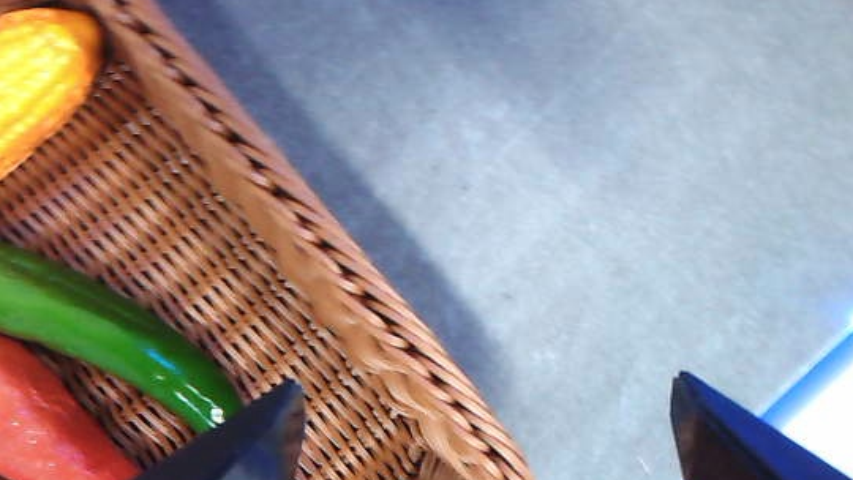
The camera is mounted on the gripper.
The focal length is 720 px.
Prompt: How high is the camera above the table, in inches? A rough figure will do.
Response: 11

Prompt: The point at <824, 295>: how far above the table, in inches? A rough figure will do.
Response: 0

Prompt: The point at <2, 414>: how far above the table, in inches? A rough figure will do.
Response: 2

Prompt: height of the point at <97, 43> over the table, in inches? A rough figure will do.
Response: 1

